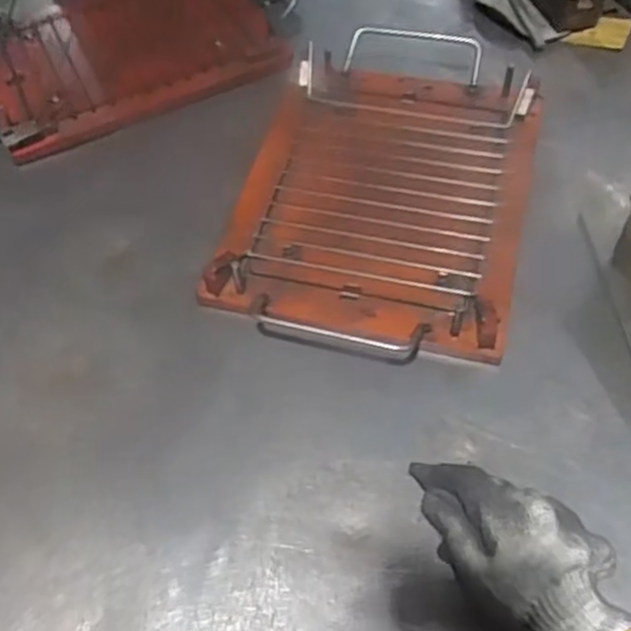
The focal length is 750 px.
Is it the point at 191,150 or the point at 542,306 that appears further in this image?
the point at 191,150

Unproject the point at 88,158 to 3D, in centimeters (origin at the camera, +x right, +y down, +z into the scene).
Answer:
(-21.7, -15.0, 71.1)

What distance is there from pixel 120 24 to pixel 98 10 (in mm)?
48

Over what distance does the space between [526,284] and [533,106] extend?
0.20m

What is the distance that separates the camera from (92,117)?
0.74 metres

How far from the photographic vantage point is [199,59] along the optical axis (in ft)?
2.54

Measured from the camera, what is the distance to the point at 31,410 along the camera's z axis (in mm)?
563

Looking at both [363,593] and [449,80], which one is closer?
[363,593]

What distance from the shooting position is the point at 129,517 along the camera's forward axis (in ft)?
1.68

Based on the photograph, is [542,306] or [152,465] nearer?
[152,465]

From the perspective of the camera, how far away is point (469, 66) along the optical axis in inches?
28.46

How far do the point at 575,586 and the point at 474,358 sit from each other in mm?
186

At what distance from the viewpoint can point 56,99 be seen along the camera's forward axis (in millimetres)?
757

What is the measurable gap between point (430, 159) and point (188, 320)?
10.54 inches

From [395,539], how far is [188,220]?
0.32 meters

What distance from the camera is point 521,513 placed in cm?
44.1

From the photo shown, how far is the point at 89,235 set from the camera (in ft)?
2.14

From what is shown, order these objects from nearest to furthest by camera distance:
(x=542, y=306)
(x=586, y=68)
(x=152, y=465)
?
(x=152, y=465) → (x=542, y=306) → (x=586, y=68)

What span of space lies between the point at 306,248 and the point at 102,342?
183mm

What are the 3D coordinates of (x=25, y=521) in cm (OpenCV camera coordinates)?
(-20.4, 14.5, 51.7)

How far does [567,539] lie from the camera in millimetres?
438

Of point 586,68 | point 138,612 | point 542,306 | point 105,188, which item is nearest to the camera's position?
point 138,612

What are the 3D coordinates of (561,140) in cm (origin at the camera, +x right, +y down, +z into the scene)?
(22.8, -16.2, 70.2)
